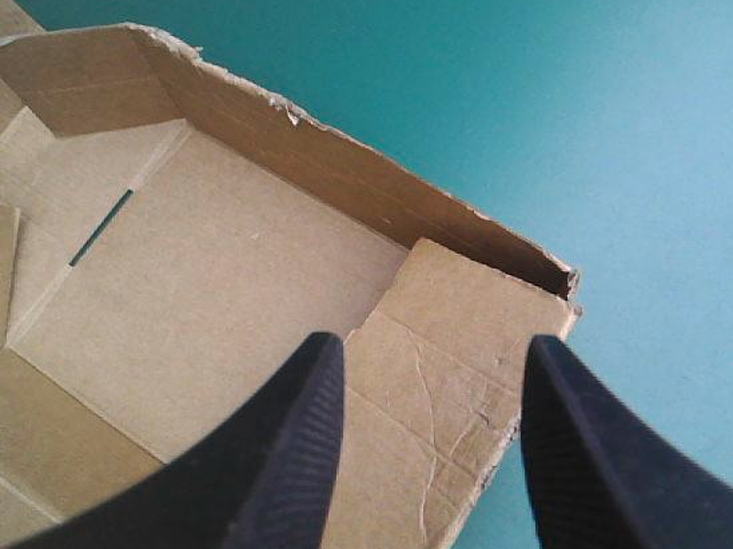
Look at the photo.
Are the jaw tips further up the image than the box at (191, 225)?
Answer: no
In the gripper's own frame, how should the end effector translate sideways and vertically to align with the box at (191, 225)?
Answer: left by 14.5 cm and down by 8.0 cm
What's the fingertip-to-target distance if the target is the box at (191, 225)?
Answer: about 31.8 cm
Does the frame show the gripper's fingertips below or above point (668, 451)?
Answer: above
